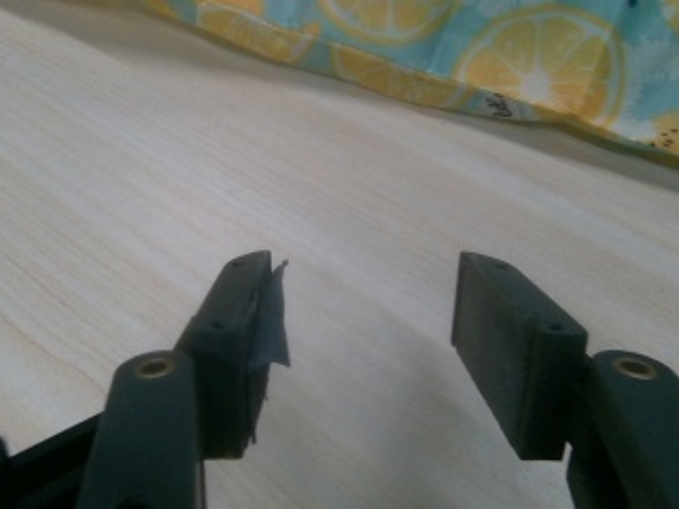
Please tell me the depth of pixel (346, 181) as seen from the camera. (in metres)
About 0.164 m.

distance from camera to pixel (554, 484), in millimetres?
About 121 mm.

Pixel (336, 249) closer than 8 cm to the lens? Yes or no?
No.

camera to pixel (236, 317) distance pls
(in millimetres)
About 73 mm.

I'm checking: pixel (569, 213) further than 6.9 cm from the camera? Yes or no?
Yes.

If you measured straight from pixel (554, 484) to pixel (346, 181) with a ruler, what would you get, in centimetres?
About 11.0 cm.

